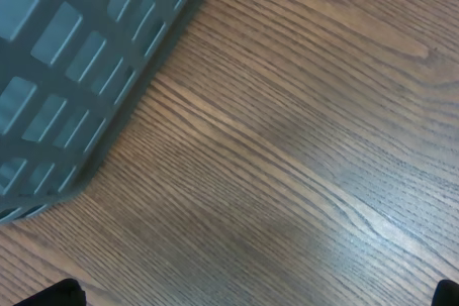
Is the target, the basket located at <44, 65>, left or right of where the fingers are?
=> left
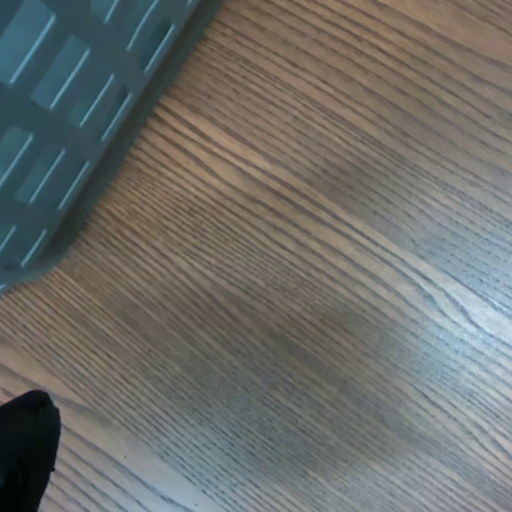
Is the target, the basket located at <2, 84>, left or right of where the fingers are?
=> left
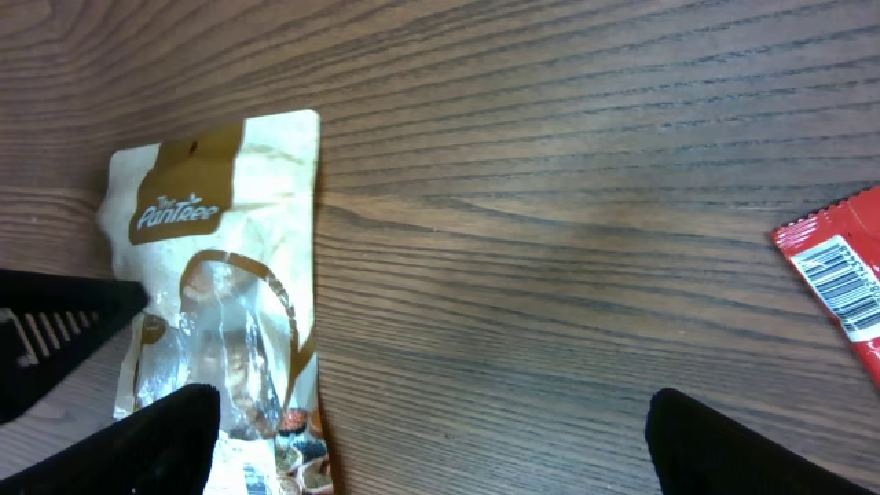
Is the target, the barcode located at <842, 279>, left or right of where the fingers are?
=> right
